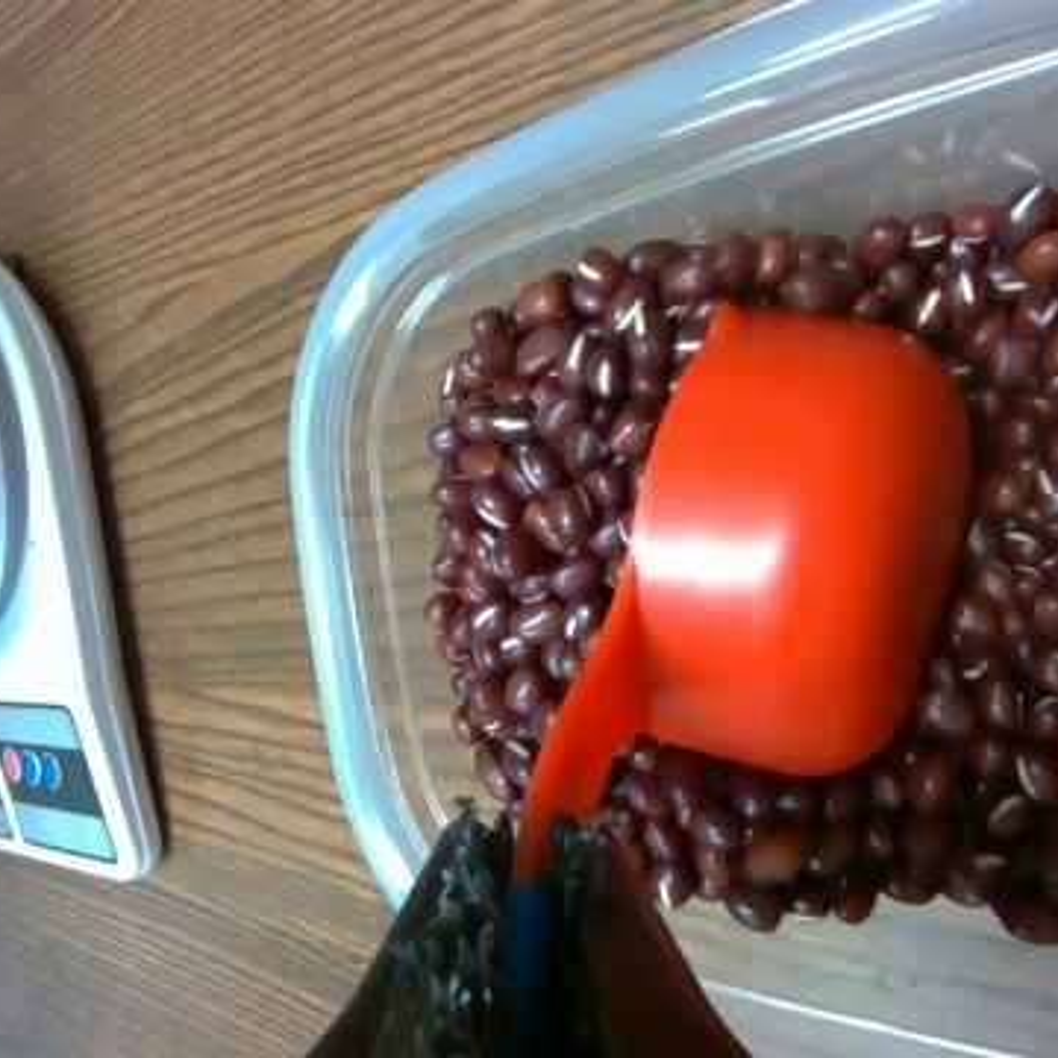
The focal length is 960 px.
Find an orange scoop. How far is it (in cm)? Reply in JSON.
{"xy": [756, 659], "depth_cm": 10.5}
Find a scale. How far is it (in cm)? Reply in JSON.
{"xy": [7, 677], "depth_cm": 31.9}
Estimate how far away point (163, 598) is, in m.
0.298
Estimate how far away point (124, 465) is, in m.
0.301
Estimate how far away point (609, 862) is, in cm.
8.1
